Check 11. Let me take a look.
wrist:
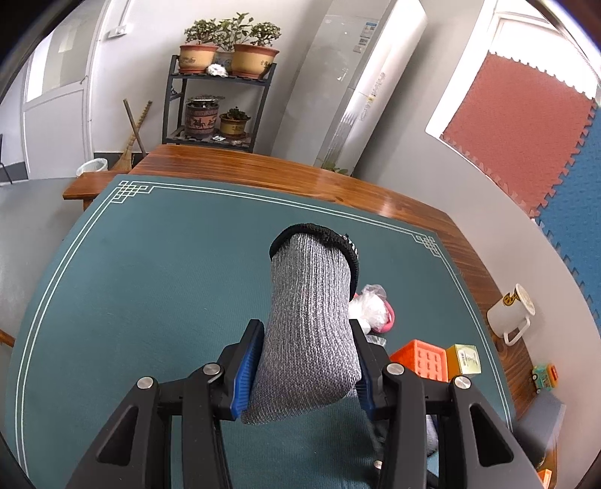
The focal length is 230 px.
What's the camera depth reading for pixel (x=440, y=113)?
Looks like 75.4 cm.
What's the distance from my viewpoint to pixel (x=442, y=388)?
It's roughly 6.4 cm from the lens.
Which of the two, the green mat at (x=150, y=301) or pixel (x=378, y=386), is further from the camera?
The green mat at (x=150, y=301) is further away.
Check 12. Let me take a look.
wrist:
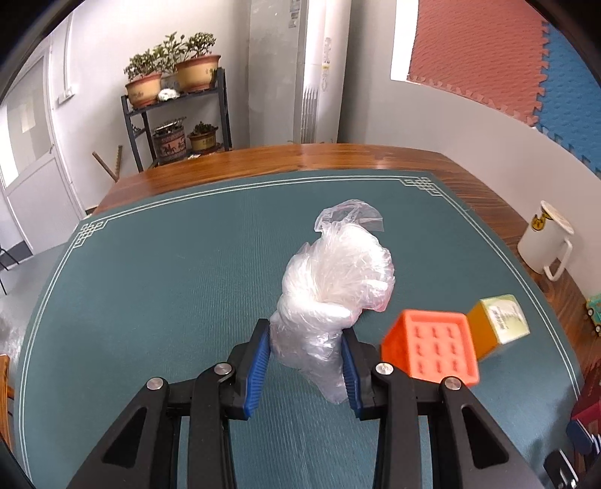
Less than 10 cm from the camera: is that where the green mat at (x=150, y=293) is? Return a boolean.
False
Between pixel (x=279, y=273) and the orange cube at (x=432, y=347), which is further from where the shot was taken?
Pixel (x=279, y=273), by depth.
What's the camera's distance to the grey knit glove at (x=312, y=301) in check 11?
That's 9.6 cm.
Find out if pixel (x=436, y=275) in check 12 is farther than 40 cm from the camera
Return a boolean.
False
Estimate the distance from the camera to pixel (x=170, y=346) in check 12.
16.7 cm or so.
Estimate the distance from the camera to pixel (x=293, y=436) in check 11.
About 16.7 cm.
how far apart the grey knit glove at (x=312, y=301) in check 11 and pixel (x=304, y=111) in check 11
Around 130.4 cm, point to point.
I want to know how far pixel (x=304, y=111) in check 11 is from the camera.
I'd estimate 108.0 cm.
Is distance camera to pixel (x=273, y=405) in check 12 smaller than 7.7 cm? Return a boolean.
False
